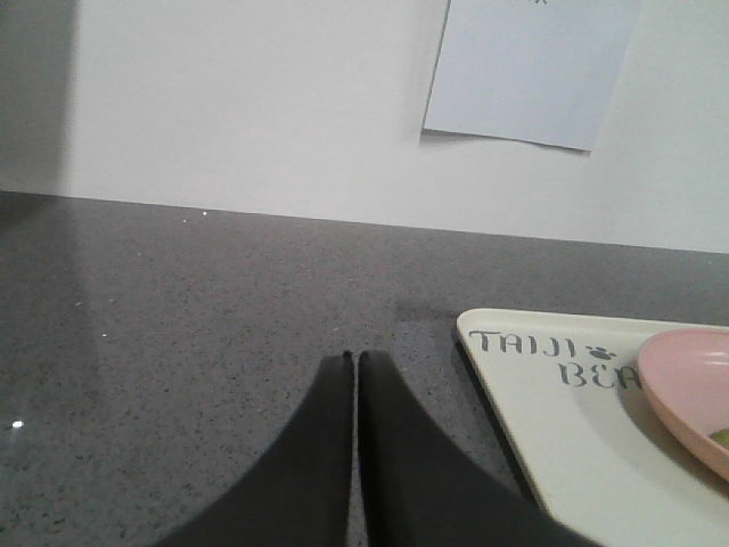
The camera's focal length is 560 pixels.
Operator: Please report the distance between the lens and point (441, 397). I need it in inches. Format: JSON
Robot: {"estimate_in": 13.6}
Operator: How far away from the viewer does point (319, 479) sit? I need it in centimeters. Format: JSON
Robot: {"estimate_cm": 7.1}
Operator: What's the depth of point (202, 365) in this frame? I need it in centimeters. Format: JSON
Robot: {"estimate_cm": 34.7}
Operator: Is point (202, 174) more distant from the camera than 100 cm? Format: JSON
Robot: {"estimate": false}
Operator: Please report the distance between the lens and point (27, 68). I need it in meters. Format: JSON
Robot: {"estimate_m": 0.582}
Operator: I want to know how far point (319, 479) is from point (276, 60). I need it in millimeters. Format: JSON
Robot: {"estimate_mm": 582}
